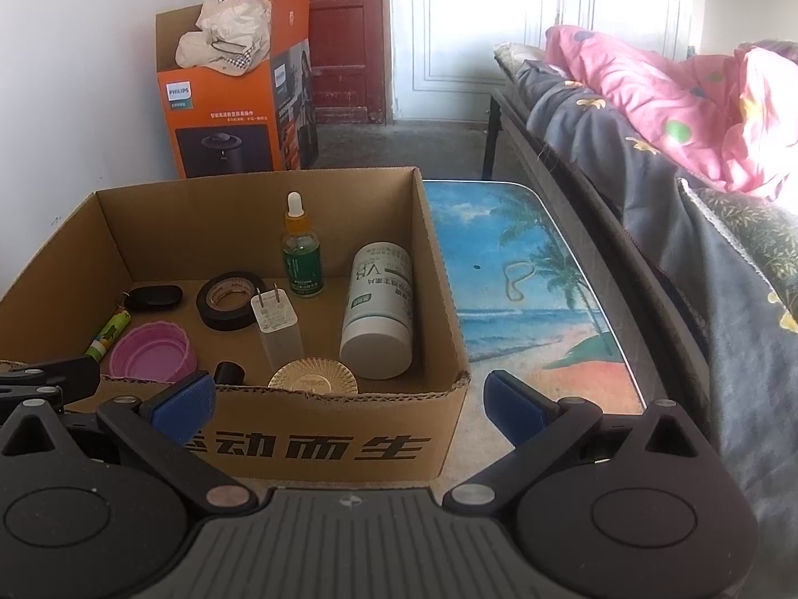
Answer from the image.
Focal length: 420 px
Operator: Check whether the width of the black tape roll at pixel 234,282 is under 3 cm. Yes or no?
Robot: no
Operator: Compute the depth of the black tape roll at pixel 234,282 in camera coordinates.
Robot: 37.6 cm
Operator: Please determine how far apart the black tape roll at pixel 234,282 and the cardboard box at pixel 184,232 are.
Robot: 6.8 cm
